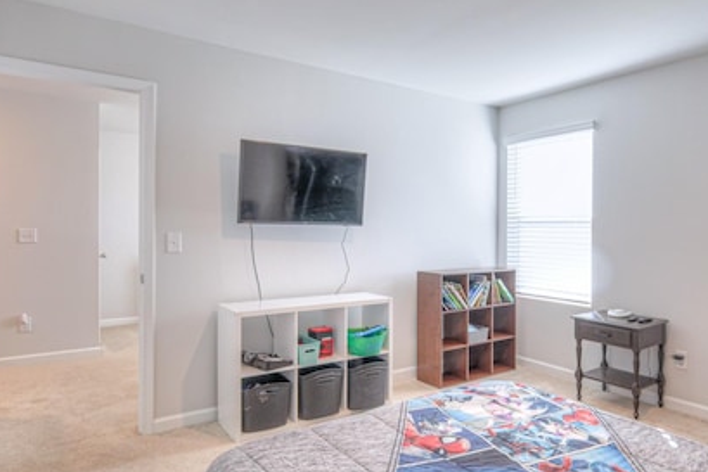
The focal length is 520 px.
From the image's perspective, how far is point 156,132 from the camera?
3.29 meters

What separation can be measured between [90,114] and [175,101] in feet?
7.61

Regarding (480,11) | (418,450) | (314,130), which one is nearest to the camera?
(418,450)

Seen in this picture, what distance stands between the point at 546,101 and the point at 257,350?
3.14 m

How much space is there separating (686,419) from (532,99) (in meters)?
2.81

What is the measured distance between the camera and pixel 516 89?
13.9ft

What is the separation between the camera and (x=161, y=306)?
333 centimetres

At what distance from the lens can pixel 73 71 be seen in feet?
10.0

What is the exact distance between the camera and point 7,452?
3054 millimetres

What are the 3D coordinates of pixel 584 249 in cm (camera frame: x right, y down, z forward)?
(189, 11, 408)

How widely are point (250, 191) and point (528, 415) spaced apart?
2232 millimetres

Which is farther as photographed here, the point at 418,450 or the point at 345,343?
the point at 345,343

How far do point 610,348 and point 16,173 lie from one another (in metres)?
5.27

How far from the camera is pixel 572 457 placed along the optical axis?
1.62m

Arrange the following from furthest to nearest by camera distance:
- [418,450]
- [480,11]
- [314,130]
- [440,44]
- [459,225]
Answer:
[459,225]
[314,130]
[440,44]
[480,11]
[418,450]

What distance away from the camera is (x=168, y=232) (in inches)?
132

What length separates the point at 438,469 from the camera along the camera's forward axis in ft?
5.16

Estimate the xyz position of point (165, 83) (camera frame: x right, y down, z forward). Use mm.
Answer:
(-1157, -944, 3325)

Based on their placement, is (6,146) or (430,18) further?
(6,146)

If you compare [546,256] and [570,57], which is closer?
[570,57]

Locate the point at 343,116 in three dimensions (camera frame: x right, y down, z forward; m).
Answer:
(-0.07, -0.92, 4.00)

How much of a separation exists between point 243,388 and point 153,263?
0.94 metres

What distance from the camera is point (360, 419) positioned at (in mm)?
2017
